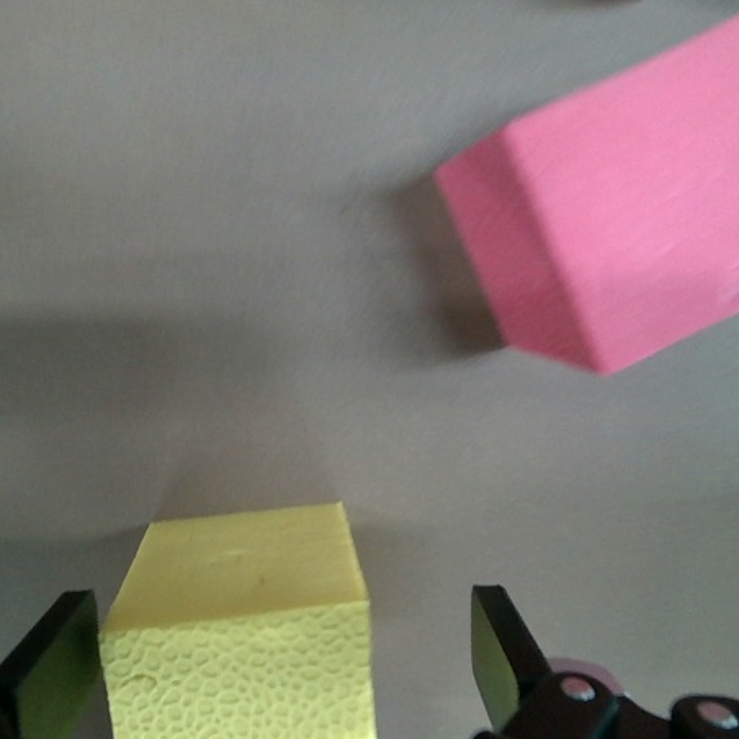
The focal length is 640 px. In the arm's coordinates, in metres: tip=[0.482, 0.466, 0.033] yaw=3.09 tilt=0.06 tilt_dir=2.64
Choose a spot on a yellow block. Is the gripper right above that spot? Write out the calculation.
Yellow block: pixel (242, 654)
Going straight down, the gripper lands at: (285, 599)
Offset right in the picture ≈ -0.008 m
Offset up in the picture ≈ 0.004 m
Picture right, in the arm's axes = (cos(yaw), sin(yaw)) = (cos(3.09), sin(3.09)) = (-0.999, 0.052)
Picture up, in the arm's axes = (-sin(yaw), cos(yaw)) = (-0.052, -0.999)
Move = offset right × picture right + offset up × picture up = -0.008 × (-0.999, 0.052) + 0.004 × (-0.052, -0.999) = (0.008, -0.004) m
Target = tip + move = (0.482, 0.466) + (0.008, -0.004) = (0.490, 0.462) m
Distance to move = √(0.008² + (-0.004)²) = 0.009 m
Lined up (within 0.02 m)? 0.009 < 0.02, so yes
